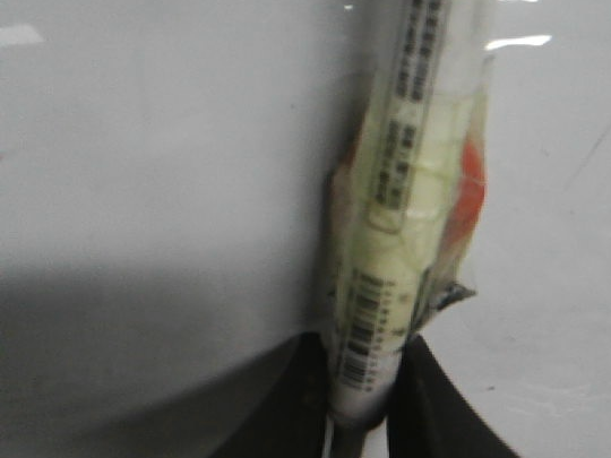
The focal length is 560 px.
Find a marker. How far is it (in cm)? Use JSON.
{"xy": [409, 189], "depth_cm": 8.2}
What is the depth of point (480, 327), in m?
0.130
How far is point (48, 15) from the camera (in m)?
0.093
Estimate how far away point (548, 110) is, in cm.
11.1
